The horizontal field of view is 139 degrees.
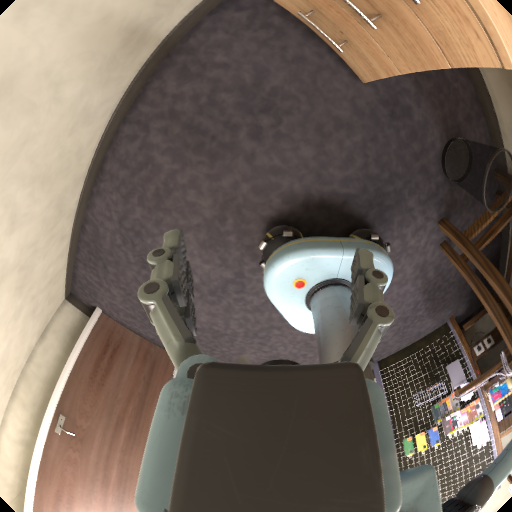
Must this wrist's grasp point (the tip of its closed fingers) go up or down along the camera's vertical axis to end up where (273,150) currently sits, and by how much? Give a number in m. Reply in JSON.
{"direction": "up", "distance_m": 0.377}

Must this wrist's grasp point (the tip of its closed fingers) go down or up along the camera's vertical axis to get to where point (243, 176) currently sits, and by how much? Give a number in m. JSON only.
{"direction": "up", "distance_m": 0.298}

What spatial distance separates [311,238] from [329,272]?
0.129 m

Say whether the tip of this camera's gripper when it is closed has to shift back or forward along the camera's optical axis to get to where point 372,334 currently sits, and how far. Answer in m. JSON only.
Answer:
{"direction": "back", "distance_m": 0.067}

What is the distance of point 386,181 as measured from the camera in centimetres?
71.4

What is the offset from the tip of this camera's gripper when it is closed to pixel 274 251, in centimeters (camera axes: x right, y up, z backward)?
(5.3, 1.6, -57.8)

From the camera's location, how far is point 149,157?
0.705 meters

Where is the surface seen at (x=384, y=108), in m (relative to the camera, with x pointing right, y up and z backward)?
(0.471, 0.540, -0.541)

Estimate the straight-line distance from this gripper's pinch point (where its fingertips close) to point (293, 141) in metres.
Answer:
0.668

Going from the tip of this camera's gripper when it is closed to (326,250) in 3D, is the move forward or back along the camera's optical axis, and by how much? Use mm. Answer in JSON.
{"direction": "forward", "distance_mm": 487}

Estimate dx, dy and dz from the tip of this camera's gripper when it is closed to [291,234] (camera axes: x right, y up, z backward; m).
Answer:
(0.113, 0.076, -0.583)

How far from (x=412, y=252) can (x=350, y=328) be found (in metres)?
0.706

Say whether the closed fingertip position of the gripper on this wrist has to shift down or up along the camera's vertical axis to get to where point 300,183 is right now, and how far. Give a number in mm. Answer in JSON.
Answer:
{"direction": "up", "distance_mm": 275}

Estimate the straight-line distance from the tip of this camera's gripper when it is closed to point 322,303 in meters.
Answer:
0.574

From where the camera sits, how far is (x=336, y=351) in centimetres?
50.5

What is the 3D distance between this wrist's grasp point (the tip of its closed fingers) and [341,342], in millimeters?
495

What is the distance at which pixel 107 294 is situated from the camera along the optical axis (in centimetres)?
124.5

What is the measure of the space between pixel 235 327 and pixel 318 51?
1.496 metres

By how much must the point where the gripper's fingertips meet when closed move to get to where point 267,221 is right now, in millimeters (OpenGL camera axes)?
(37, 143, -719)

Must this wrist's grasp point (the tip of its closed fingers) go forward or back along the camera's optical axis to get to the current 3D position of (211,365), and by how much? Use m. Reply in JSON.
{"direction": "back", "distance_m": 0.112}
